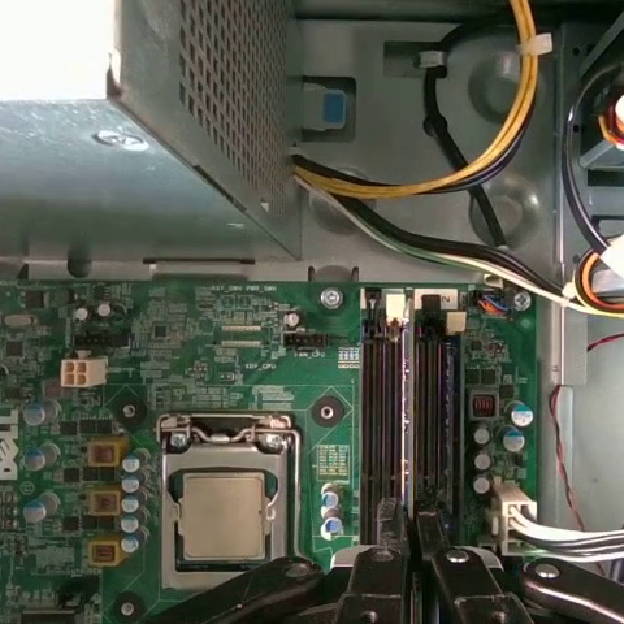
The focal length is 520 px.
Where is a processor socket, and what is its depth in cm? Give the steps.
Position in the image: (225, 508)
Edge pixels: (222, 472), (222, 562)
Span in the image = 562 - 472 = 90 px
Actual span ≈ 3.3 cm
Distance from the camera = focal length × actual span / span in the image = 520 × 3.3 / 90 = 19.1 cm
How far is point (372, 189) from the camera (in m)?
0.17
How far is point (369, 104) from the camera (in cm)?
20.9
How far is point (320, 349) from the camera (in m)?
0.20
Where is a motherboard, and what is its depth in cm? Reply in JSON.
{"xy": [225, 352], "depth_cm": 19.7}
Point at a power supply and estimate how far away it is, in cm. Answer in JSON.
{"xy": [108, 144], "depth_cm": 7.0}
